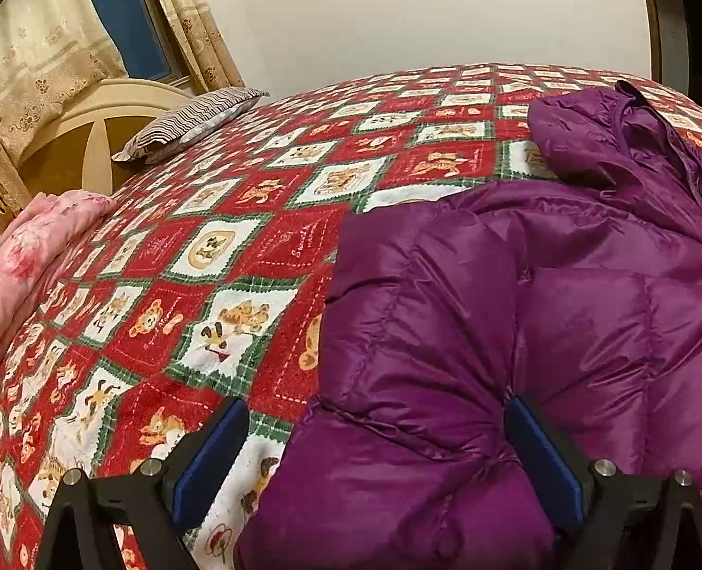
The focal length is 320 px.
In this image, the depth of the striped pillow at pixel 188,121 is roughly 95 cm.
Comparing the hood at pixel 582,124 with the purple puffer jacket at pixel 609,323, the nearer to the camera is the purple puffer jacket.
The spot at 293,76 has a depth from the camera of 174 cm.
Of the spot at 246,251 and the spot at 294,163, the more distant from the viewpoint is the spot at 294,163.
